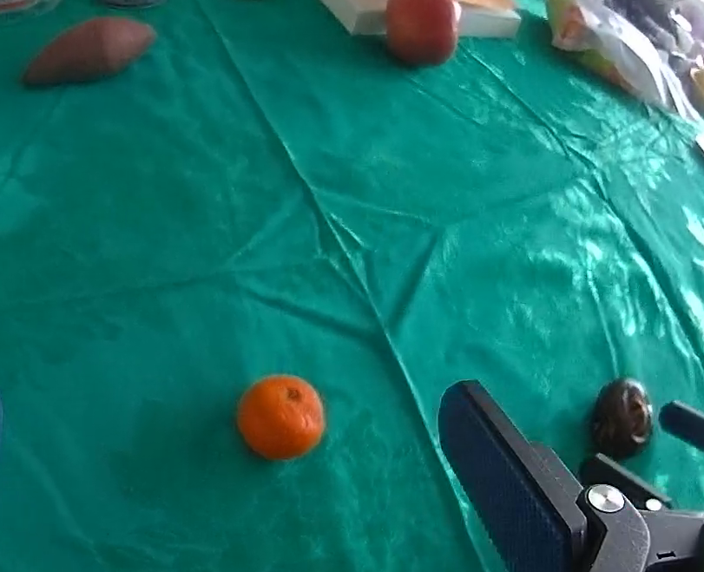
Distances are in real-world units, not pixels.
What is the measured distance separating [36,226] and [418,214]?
0.211 meters

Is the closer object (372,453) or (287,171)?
(372,453)

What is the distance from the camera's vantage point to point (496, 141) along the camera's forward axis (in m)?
0.382

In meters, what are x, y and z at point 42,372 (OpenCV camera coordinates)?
(-0.126, 0.039, 0.194)

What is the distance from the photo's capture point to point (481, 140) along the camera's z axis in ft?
1.233

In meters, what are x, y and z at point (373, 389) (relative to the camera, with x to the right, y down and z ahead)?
(0.011, 0.047, 0.244)

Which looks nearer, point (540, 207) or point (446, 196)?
point (446, 196)

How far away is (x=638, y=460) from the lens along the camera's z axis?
270 mm

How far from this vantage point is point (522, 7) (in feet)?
1.888

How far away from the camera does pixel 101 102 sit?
0.285 m

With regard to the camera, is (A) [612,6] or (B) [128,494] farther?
(A) [612,6]

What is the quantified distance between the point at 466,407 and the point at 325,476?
4.80 inches

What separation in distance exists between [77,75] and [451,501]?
0.314 m

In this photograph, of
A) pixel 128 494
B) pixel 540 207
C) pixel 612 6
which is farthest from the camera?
pixel 612 6

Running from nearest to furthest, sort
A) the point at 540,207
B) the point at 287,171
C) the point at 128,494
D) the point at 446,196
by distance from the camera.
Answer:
the point at 128,494
the point at 287,171
the point at 446,196
the point at 540,207

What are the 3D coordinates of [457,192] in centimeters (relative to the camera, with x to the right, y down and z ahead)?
(6.9, -5.8, 33.6)

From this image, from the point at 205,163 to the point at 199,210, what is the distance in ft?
0.114

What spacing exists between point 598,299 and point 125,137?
1.017 feet

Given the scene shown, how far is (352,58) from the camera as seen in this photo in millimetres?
388

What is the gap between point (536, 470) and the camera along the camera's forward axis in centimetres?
8.8

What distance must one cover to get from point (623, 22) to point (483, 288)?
1.533ft

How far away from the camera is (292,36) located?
38.3 centimetres

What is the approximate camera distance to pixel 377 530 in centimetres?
20.9
